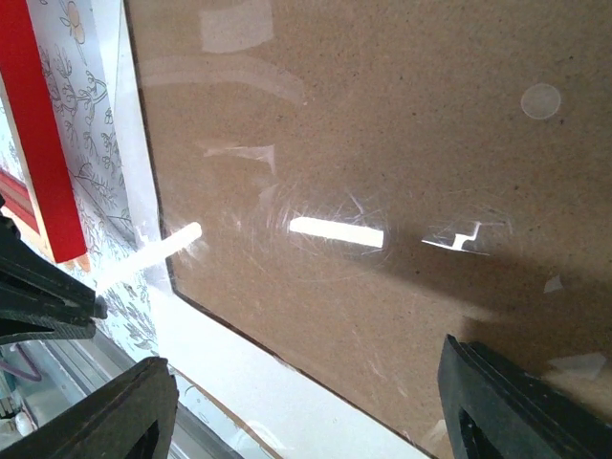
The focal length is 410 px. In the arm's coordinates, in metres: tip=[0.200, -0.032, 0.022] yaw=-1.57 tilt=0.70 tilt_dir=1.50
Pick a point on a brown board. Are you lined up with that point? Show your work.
Brown board: at (434, 143)
Spot straight below the gripper: (364, 337)
Error right in the picture ~ 0.015 m
Error up in the picture ~ 0.053 m
Picture right, in the arm's axes = (cos(yaw), sin(yaw)) = (cos(-1.57), sin(-1.57)) = (0.001, -1.000)
Picture up, in the arm's axes = (-sin(yaw), cos(yaw)) = (1.000, 0.001)
Move = error right * picture right + error up * picture up = 0.015 * (0.001, -1.000) + 0.053 * (1.000, 0.001) = (0.053, -0.015) m
Target = tip + move = (0.200, -0.032) + (0.053, -0.015) = (0.253, -0.047) m
Distance to move = sqrt(0.053**2 + (-0.015)**2) = 0.055 m
Lined up (within 0.02 m)? 0.055 >= 0.02, so no
